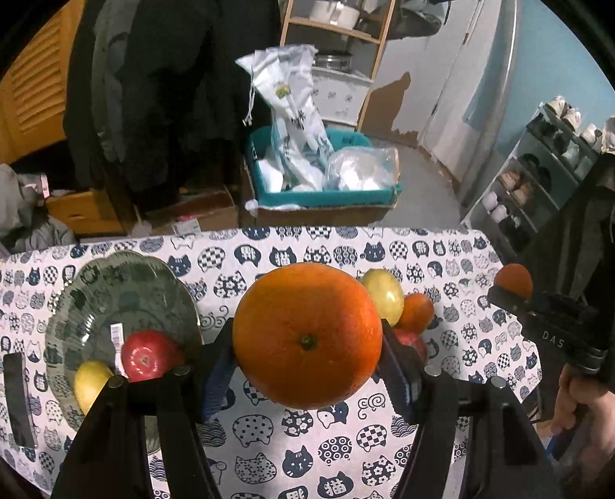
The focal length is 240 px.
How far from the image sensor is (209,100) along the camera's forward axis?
0.437m

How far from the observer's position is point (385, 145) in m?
1.604

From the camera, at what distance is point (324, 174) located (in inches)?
21.50

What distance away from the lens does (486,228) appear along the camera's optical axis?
1.059 metres

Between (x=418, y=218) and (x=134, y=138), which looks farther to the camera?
(x=418, y=218)

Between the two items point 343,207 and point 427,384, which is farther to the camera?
point 343,207

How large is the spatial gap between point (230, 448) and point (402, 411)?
0.215 metres

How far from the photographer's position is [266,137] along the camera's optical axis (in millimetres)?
569

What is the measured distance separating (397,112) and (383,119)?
120mm

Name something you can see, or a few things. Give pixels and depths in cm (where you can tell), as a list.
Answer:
- red apple (148, 354): 18.0 cm
- yellow fruit (90, 384)
- green glass plate (122, 291)
- small orange (514, 280)

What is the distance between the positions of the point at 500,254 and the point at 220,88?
4.541 ft

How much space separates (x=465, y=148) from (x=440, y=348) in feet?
5.438

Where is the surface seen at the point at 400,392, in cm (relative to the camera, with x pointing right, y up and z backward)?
(3.3, -5.0, -7.0)

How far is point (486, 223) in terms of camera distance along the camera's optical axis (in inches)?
40.96

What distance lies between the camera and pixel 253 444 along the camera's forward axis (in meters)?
0.181

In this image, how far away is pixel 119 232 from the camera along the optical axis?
66.7 centimetres

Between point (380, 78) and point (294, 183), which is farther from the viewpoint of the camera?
point (380, 78)

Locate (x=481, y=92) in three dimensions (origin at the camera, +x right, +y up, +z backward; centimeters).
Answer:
(119.3, 109.4, -106.5)
